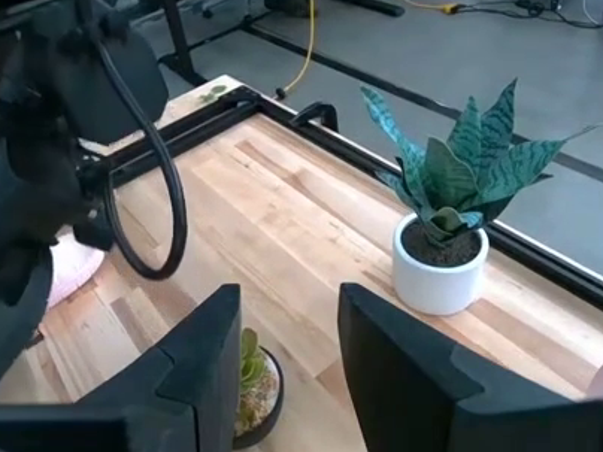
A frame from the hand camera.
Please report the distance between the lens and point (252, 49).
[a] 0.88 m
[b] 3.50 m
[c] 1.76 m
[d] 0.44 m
[b]
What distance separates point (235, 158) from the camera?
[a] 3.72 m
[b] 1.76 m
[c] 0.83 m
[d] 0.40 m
[c]
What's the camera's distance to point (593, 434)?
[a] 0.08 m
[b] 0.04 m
[b]
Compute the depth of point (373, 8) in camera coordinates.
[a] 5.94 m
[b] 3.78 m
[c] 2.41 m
[b]
